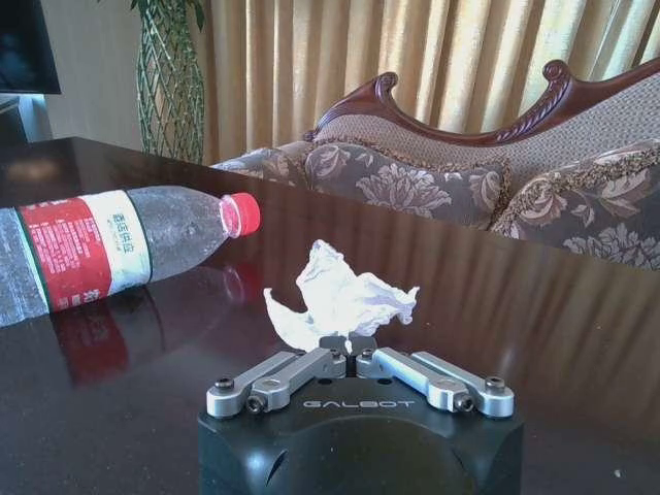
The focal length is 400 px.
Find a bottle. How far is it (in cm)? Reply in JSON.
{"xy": [74, 252], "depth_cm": 21.7}
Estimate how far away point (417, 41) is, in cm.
192.3
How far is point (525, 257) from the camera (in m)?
0.34
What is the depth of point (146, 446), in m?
0.16
